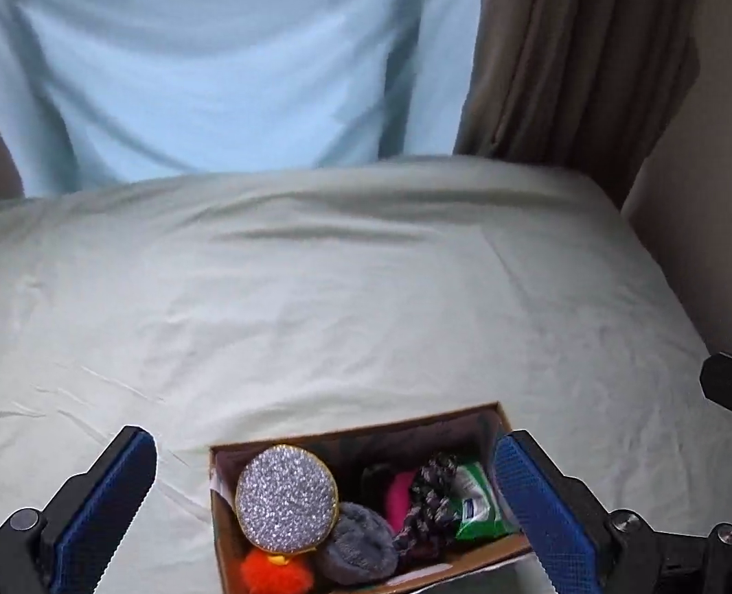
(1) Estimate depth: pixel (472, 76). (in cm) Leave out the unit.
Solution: 80.5
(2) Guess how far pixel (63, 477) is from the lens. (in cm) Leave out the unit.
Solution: 43.0
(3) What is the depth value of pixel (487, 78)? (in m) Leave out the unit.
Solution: 0.772
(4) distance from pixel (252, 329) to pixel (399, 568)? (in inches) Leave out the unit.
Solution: 15.4
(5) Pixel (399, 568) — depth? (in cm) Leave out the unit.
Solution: 38.8
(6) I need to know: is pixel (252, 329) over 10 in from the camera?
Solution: yep
